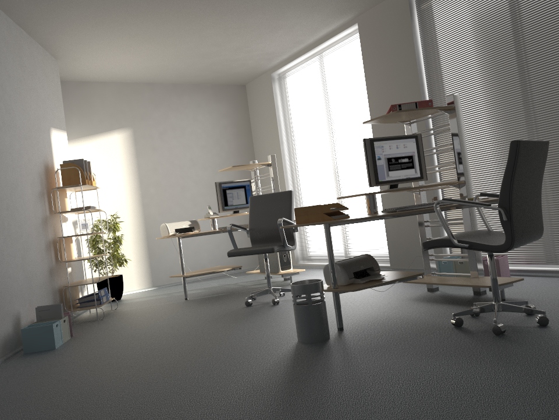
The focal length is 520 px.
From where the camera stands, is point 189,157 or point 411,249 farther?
point 189,157

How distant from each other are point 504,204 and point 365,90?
12.5ft

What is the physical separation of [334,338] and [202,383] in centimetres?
95

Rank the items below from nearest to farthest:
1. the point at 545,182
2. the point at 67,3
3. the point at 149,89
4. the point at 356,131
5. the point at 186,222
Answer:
the point at 545,182 → the point at 67,3 → the point at 186,222 → the point at 356,131 → the point at 149,89

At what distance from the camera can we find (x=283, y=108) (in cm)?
770

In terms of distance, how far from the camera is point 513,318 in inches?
125

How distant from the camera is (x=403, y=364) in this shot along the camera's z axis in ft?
8.45

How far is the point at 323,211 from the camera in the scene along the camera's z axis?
3.49 m

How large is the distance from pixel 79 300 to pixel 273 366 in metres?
3.23

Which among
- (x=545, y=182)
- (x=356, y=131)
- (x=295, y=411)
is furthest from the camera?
(x=356, y=131)

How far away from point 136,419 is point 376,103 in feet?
15.0

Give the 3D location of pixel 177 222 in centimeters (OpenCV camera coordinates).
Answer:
(-119, 15, 602)

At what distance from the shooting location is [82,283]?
525cm

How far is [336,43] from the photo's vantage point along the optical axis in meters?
6.61

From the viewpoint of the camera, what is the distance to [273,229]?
16.9 feet

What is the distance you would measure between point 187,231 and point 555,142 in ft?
12.8

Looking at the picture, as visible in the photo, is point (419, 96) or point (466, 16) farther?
point (419, 96)

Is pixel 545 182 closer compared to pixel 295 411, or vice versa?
pixel 295 411

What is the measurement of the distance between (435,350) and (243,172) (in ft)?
19.3

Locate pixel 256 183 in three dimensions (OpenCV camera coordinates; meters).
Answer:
(-0.30, -0.35, 6.78)

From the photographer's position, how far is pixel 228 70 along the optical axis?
7471mm

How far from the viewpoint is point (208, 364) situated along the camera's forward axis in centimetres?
304

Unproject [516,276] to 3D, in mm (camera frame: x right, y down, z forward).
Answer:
(2103, 589, 4607)
